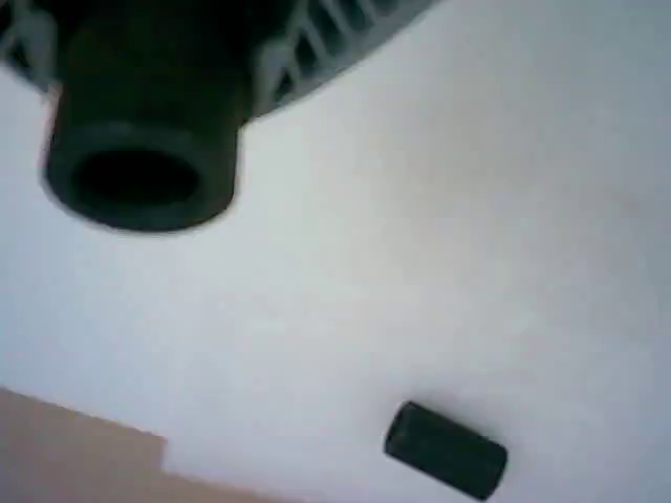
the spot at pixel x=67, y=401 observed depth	23.7cm
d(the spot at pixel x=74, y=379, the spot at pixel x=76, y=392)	0.7cm
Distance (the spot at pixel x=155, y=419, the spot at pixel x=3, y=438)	6.7cm
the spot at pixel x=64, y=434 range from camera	22.8cm
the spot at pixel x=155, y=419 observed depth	24.0cm
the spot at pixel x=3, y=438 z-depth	22.0cm
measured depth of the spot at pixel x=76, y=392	24.0cm
